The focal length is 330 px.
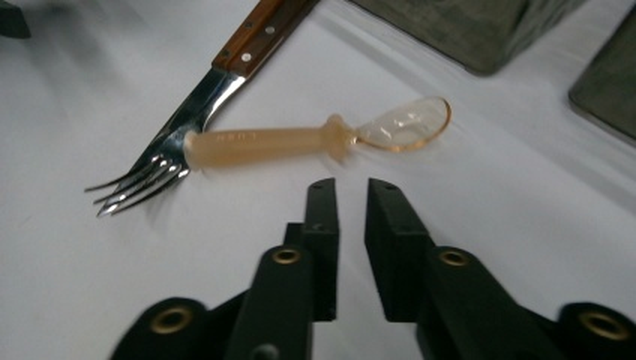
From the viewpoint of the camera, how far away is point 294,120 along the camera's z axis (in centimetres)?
18.0

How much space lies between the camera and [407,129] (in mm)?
165

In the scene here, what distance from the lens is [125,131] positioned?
195 mm

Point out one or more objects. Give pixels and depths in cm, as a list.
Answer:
- small translucent amber plastic spoon (300, 138): 16.0 cm

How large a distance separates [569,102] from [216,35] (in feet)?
0.710

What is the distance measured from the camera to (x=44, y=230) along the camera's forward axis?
168 millimetres

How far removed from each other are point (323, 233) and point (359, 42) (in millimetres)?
162

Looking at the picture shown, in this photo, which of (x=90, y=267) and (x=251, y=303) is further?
(x=90, y=267)

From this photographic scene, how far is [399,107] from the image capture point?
17.3 cm

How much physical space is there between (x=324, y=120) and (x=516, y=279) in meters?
0.114

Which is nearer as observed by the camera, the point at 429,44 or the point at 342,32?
the point at 429,44

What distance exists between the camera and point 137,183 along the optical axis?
169 mm

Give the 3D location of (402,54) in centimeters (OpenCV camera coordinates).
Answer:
(5.0, -7.4, 19.2)

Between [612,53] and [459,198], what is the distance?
8.4 centimetres

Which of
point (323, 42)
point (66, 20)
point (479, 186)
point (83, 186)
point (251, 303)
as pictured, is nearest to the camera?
point (251, 303)

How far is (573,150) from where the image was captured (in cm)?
14.8

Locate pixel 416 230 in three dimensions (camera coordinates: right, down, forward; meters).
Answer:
(0.022, 0.011, 0.074)

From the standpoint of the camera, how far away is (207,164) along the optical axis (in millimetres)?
161
